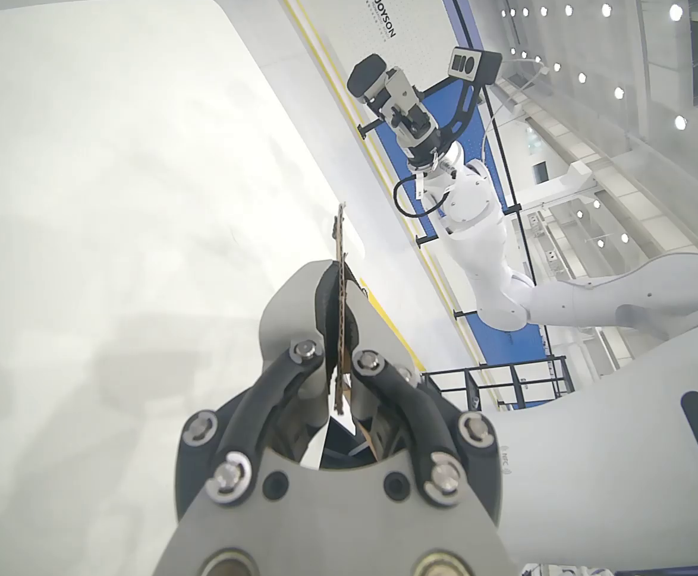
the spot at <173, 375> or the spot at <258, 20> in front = spot at <173, 375>
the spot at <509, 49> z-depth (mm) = 4928
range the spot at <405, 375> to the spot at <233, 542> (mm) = 59
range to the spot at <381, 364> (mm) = 89
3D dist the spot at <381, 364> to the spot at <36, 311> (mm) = 264
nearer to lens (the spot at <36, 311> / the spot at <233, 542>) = spot at <233, 542>
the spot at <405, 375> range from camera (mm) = 88
